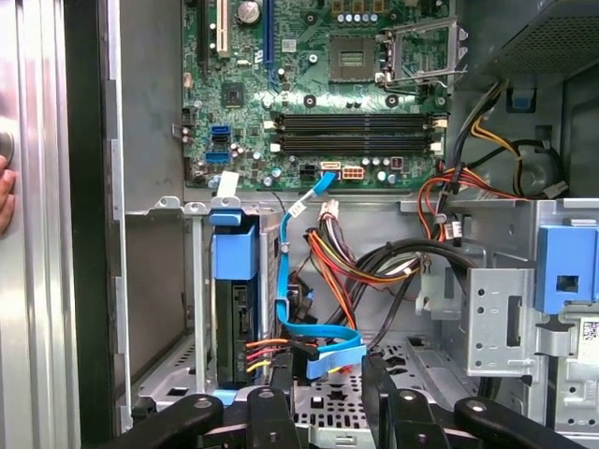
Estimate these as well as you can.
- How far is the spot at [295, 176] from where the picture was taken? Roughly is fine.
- I'd estimate 35 cm.
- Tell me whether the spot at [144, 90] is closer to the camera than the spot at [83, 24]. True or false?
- False
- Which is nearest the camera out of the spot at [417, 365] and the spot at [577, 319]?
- It looks like the spot at [577, 319] is nearer.
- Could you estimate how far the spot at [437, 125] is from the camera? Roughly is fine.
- It's roughly 33 cm from the lens.
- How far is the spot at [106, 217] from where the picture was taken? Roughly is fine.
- 20 cm from the camera.
